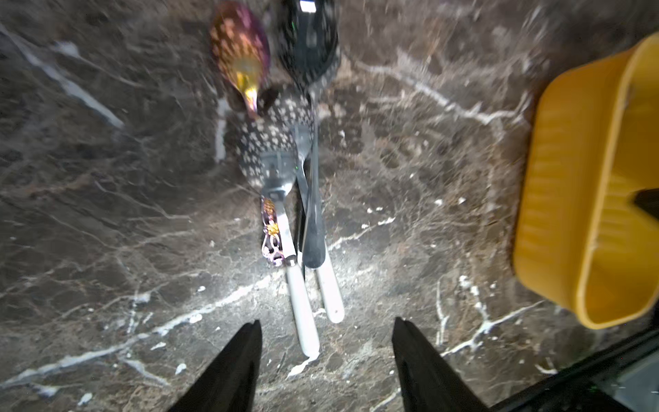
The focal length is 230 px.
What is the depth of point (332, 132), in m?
0.178
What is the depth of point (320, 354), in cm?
20.3
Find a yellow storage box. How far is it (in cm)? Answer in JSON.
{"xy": [587, 243], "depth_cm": 19.6}
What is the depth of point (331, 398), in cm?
21.3
